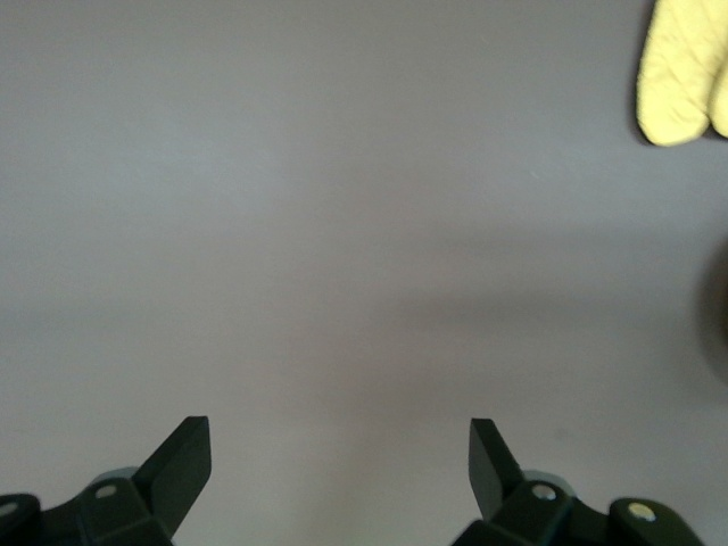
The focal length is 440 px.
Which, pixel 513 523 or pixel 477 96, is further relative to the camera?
pixel 477 96

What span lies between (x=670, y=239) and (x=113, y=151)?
742mm

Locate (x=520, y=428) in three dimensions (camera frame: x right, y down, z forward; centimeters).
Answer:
(22.4, 22.0, 64.2)

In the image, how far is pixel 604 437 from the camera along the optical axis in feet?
2.140

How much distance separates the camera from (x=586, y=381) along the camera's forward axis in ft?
2.079

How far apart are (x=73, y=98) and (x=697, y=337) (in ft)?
2.928

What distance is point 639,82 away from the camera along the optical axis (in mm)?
549

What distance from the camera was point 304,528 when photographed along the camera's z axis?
65.3 cm

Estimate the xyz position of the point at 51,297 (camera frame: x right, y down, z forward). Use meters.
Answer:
(-0.412, 0.026, 0.570)

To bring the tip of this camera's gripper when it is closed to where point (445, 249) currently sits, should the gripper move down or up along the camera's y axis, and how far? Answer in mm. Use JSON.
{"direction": "up", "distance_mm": 100}

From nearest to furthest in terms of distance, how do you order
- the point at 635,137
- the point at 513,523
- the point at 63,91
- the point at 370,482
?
the point at 513,523 < the point at 63,91 < the point at 635,137 < the point at 370,482

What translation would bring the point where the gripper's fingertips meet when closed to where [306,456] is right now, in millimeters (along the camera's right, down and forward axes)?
(-77, 194, 467)

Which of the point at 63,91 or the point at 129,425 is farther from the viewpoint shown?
the point at 129,425

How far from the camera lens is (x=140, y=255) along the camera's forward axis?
1.860ft

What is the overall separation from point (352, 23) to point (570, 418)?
615mm

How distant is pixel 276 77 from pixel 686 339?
66.8cm

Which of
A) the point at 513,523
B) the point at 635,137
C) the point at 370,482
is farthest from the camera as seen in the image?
the point at 370,482

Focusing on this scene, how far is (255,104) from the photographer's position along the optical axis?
0.542 meters

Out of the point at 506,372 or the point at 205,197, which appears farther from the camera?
the point at 506,372

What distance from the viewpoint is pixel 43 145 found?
537 mm

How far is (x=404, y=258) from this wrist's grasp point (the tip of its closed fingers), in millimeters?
435

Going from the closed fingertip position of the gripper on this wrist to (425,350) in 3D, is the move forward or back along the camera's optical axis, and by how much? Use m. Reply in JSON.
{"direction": "forward", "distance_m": 0.448}

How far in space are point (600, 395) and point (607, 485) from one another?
15.1 cm

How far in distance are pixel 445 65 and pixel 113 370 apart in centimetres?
59.1

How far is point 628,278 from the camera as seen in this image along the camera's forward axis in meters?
0.609

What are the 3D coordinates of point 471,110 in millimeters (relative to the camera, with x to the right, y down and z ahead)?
(132, -212, 557)

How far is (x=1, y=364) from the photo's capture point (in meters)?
0.583
